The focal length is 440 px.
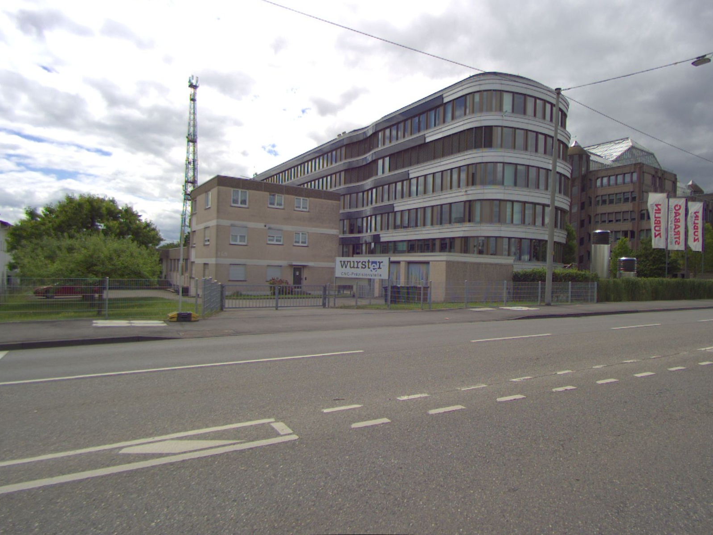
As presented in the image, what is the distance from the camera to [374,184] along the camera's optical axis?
56923 millimetres

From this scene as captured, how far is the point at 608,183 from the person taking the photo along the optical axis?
238 ft

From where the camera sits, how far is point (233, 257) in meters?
35.4

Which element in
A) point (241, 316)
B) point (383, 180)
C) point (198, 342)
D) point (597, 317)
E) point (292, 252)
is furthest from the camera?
point (383, 180)

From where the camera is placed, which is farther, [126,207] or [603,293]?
[126,207]

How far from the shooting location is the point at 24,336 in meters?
8.87

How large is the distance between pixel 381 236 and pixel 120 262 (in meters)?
41.1

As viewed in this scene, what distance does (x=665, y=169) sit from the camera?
7464cm

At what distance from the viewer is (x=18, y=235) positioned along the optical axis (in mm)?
24309

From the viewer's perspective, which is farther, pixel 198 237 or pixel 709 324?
pixel 198 237

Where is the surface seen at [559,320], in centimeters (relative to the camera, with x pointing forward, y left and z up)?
(1447, -678, -169)

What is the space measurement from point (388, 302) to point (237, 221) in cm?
2013

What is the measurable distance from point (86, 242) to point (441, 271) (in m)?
17.5

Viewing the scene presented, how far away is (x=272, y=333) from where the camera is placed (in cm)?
1073

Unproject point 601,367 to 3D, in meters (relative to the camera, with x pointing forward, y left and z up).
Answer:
(6.96, -3.94, -1.54)

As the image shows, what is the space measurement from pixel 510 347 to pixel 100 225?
2573 centimetres

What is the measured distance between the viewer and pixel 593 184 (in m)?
74.7

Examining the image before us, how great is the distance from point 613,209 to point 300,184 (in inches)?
2302

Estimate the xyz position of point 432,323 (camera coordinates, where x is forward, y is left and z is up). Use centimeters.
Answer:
(1291, -225, -161)

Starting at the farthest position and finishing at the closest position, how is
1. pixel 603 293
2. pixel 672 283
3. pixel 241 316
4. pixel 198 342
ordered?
1. pixel 672 283
2. pixel 603 293
3. pixel 241 316
4. pixel 198 342

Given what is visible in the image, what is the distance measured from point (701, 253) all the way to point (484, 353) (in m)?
49.5

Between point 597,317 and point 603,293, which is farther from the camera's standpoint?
point 603,293

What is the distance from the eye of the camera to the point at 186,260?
49052 mm
